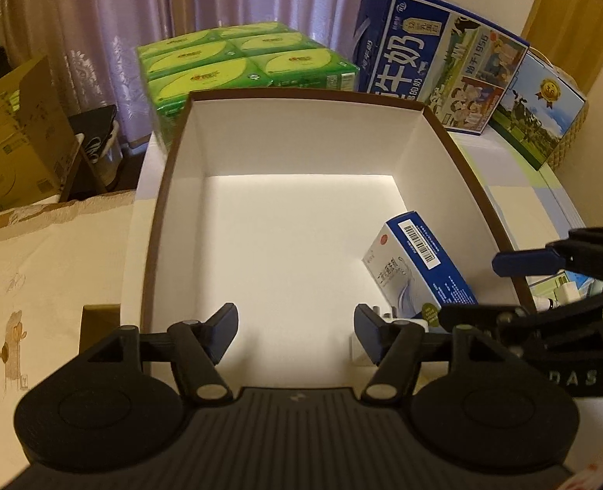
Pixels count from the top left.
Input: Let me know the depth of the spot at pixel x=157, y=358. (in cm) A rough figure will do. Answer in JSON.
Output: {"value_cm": 9}
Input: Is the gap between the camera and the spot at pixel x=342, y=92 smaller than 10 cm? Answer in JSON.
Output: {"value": false}
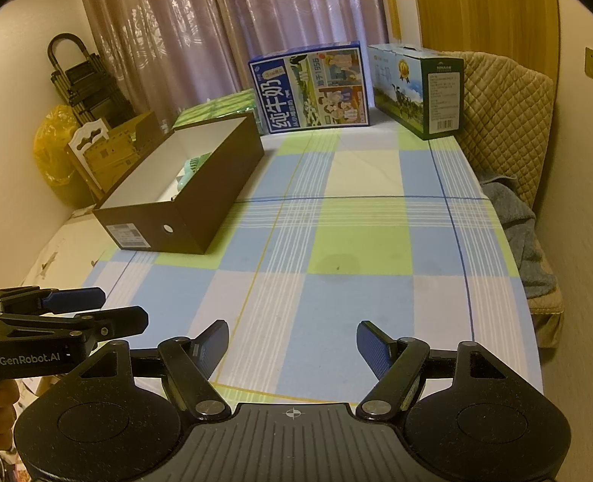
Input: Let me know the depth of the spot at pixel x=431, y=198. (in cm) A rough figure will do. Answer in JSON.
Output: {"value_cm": 46}
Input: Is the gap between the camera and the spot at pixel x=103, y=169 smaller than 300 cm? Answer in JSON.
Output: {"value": true}
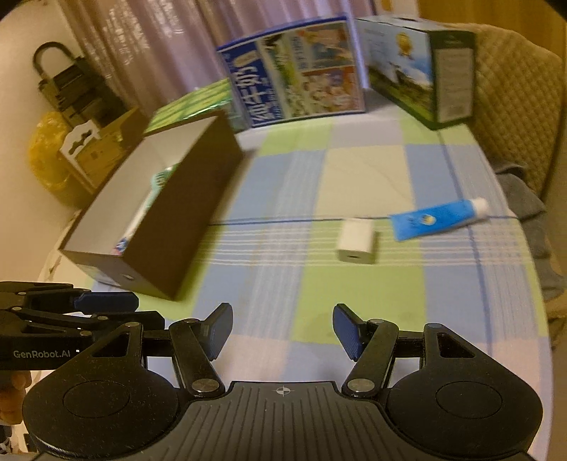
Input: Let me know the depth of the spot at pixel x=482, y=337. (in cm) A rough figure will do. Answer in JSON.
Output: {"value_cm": 21}
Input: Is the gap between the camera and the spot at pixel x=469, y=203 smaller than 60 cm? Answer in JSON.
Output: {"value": true}
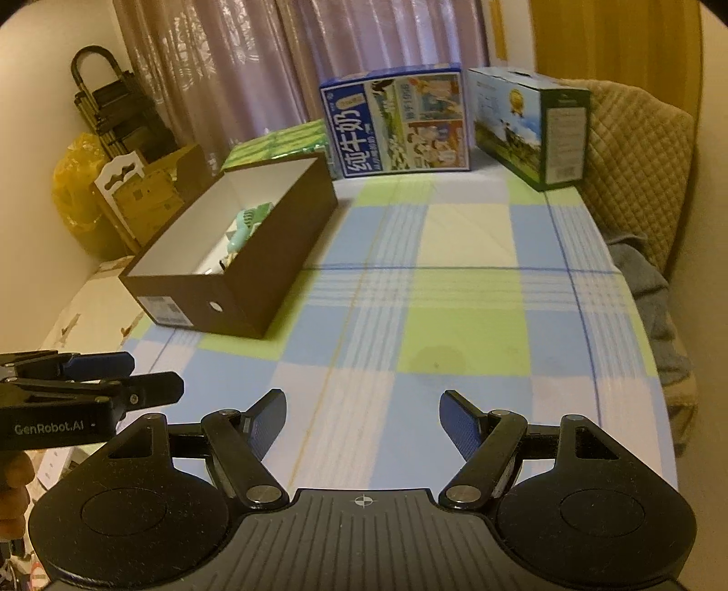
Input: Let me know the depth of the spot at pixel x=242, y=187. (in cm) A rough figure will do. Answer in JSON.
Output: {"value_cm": 67}
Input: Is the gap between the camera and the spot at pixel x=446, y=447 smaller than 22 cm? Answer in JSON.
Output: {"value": false}
